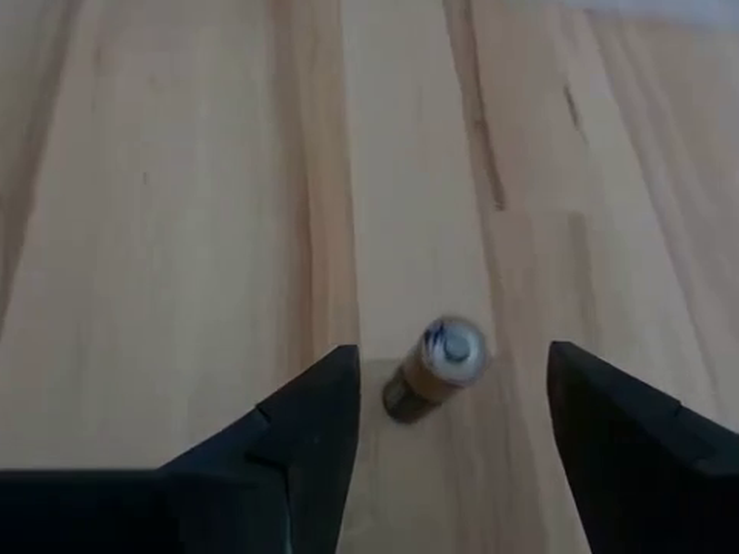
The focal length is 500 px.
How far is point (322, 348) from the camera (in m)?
0.14
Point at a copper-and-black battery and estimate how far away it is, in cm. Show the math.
Location: (442, 367)
Edge pixels: (412, 349), (454, 392)
Size in pixels = √((454 − 412)² + (392 − 349)²) = 60 px
Real size ≈ 1.2 cm
Depth = focal length × real size / size in pixels = 500 × 1.2 / 60 = 10.0 cm
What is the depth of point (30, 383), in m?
0.12
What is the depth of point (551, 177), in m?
0.18
